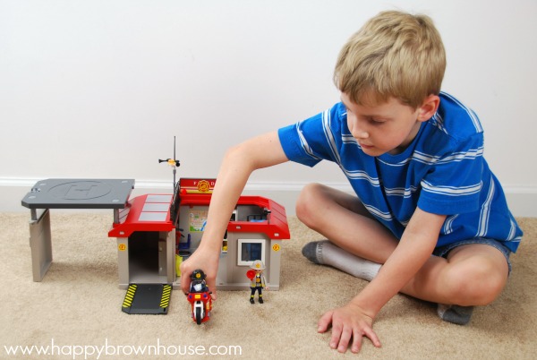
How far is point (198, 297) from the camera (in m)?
0.95
